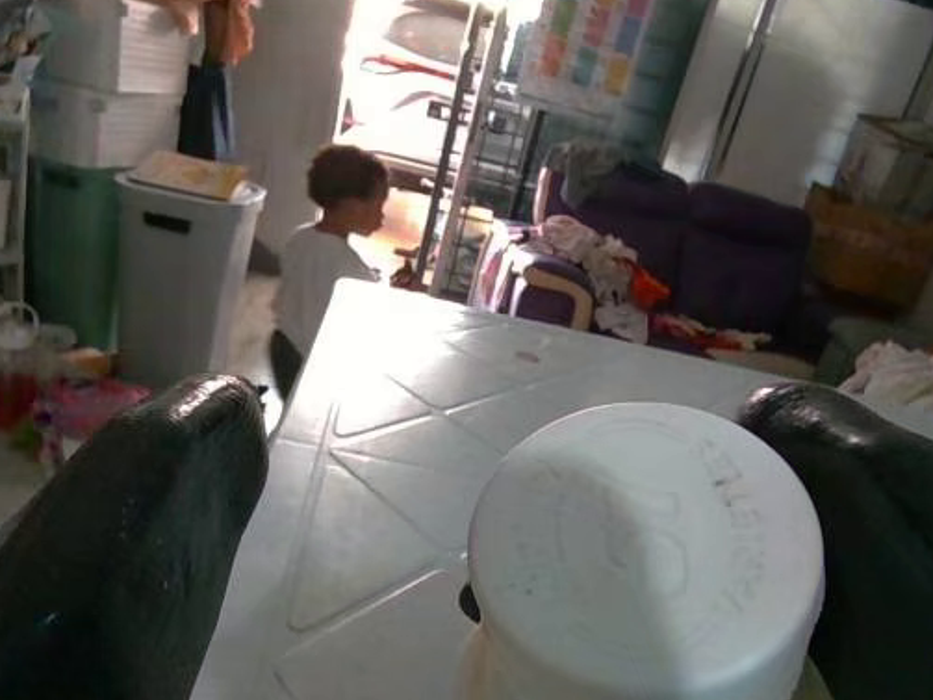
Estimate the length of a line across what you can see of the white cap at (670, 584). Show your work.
Physical span ≈ 3.1 cm
Endpoints: (473, 584), (822, 584)
Apparent span = 822 − 473 = 349 px
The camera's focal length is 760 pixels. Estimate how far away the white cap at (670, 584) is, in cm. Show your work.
Distance from the camera = focal length × physical span ÷ apparent span = 760 × 3.1 ÷ 349 = 6.8 cm
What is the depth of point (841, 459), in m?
0.070
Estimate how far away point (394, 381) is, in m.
0.554
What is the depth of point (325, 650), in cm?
27.4
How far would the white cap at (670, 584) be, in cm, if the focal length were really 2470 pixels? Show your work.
Distance from the camera = focal length × physical span ÷ apparent span = 2470 × 3.1 ÷ 349 = 21.9 cm
